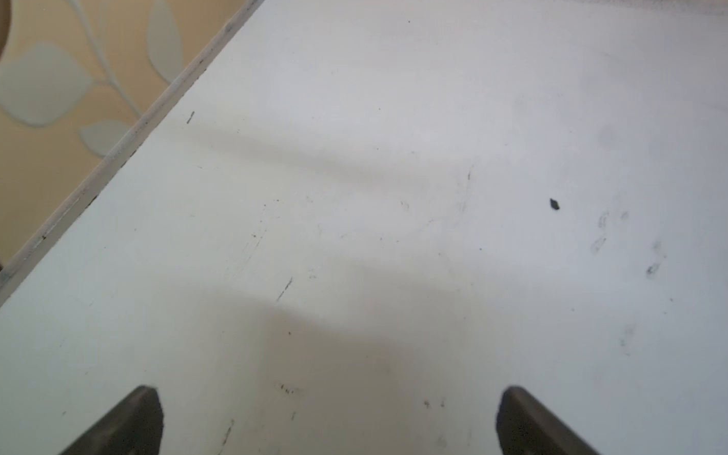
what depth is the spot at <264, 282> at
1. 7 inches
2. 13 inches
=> 1. 7 inches
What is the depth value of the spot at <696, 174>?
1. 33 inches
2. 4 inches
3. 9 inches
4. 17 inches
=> 3. 9 inches
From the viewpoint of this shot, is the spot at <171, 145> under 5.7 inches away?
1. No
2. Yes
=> 1. No
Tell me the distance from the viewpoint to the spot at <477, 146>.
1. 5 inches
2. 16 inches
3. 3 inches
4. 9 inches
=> 4. 9 inches
